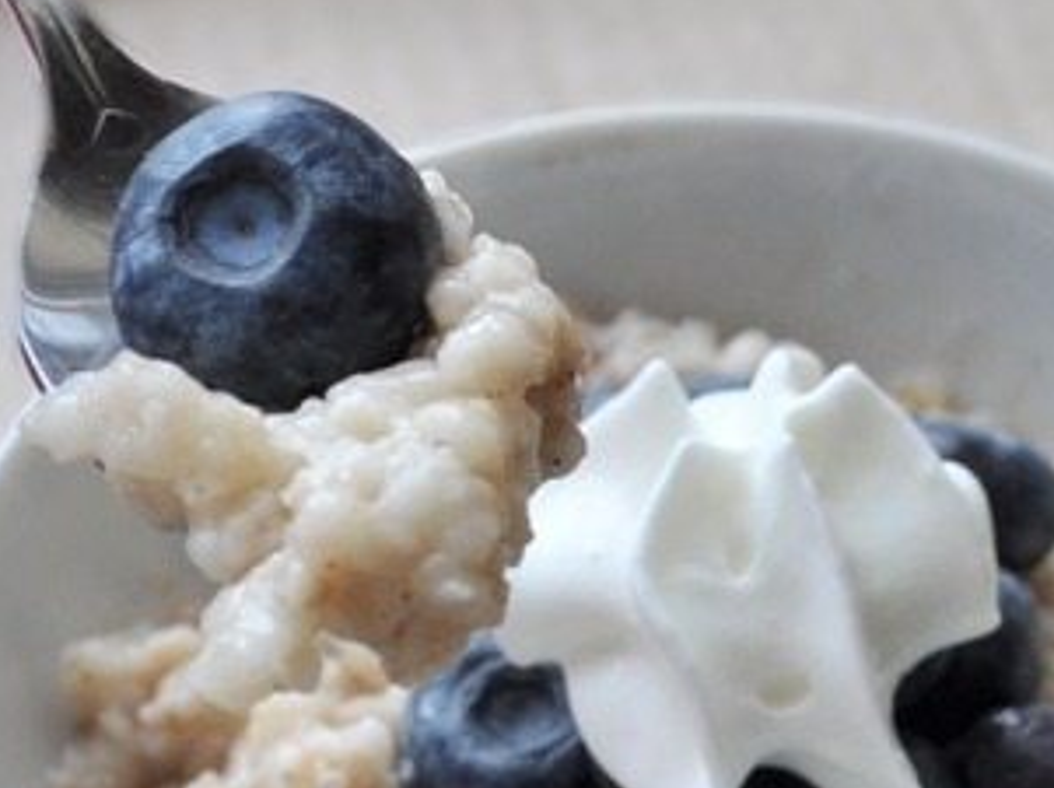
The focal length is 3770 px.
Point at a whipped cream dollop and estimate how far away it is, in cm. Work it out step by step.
Position in the image: (751, 586)
Edge pixels: (569, 684), (964, 471)
Size in pixels = sqrt((964 - 569)^2 + (684 - 471)^2) = 449 px
Physical size ≈ 2.8 cm
Depth = focal length * physical size / size in pixels = 3770 * 2.8 / 449 = 23.5 cm
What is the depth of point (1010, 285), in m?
0.270
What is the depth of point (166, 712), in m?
0.240
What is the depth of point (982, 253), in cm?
26.9
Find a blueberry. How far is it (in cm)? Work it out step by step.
Position in the image: (274, 250)
Edge pixels: (113, 264), (439, 236)
Size in pixels = sqrt((439 - 113)^2 + (264 - 236)^2) = 327 px
Physical size ≈ 1.9 cm
Depth = focal length * physical size / size in pixels = 3770 * 1.9 / 327 = 21.9 cm
